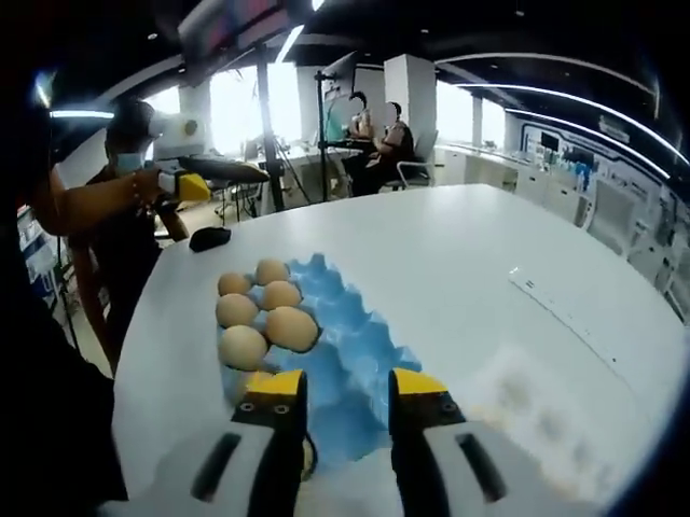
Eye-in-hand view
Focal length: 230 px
[request] Tell me the distance from the camera to the spot at (178, 225).
[reply] 76.2 cm
[request] depth of the spot at (170, 266)
[reply] 35.9 cm
[request] Please determine whether the spot at (508, 299) is closer to the camera than the spot at (498, 179). Write 1 for yes and 0 for no.
[reply] 1
[request] Distance of the spot at (385, 344) from the lens?
[reply] 18.5 cm
[request] For this image, determine the depth of the spot at (333, 386).
[reply] 15.2 cm
[request] Let me know the depth of the spot at (340, 84).
[reply] 129.6 cm
[request] How far from the spot at (333, 386) is the spot at (385, 344)?
[reply] 5.8 cm
